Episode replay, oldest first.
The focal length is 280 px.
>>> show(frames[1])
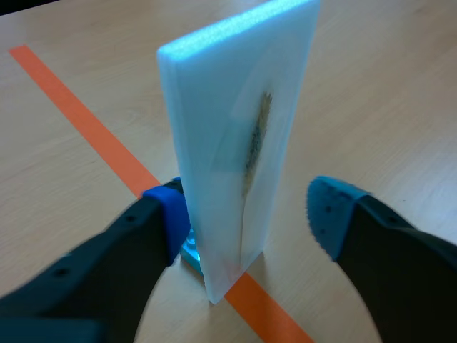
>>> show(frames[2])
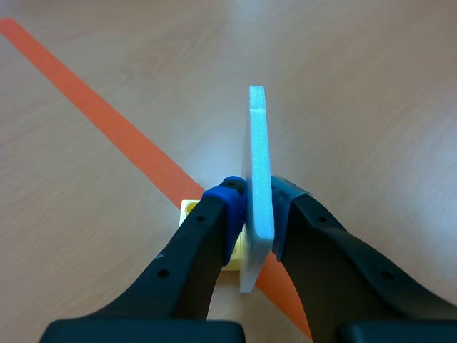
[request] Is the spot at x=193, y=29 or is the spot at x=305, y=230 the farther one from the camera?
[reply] the spot at x=193, y=29
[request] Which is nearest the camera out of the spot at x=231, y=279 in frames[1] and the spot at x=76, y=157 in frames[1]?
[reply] the spot at x=231, y=279 in frames[1]
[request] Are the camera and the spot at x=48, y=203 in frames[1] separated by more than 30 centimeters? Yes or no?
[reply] no
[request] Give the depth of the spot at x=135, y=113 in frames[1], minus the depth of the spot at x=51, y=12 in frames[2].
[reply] -4.3 centimeters
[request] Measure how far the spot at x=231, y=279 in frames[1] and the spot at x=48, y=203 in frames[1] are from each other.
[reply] 13.3 centimeters
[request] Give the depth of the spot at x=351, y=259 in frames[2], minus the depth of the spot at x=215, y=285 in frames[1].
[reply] -6.9 centimeters
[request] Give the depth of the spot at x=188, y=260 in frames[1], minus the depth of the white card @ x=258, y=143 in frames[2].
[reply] 6.7 centimeters
